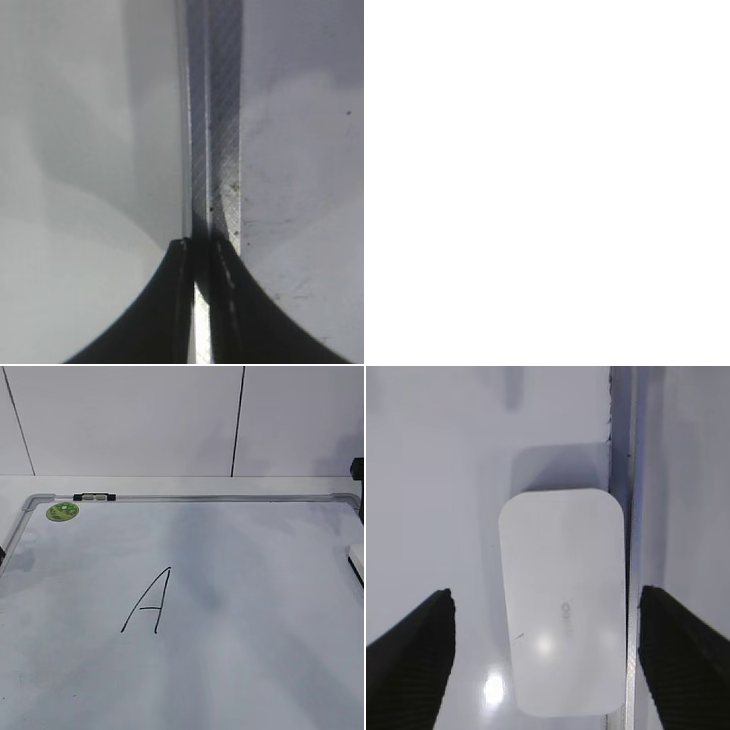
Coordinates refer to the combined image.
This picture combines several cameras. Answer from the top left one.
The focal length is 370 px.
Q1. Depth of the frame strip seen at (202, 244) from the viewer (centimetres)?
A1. Approximately 12.6 cm.

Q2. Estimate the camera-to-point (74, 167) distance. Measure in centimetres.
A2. Approximately 12.3 cm.

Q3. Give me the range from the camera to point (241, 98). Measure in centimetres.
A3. Approximately 11.5 cm.

